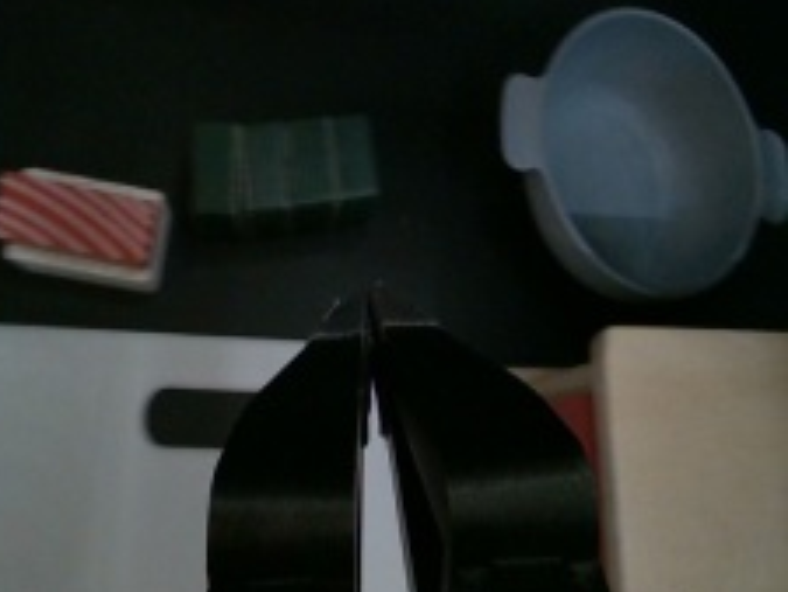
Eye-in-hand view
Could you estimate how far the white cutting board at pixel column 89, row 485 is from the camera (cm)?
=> About 27.6 cm
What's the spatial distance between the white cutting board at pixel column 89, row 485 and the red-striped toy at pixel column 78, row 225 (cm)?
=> About 9.9 cm
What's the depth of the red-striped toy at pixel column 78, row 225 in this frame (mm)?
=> About 281 mm
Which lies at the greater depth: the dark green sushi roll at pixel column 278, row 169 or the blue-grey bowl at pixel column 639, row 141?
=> The blue-grey bowl
